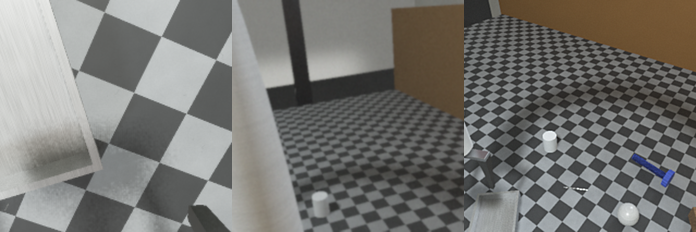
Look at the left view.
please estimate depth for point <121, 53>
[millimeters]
214 mm
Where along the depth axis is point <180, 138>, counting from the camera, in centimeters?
23.7 cm
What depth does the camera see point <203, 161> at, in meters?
0.245 m
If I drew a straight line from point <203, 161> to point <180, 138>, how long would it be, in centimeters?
2.2 cm
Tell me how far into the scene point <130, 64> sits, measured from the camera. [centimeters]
21.7 cm
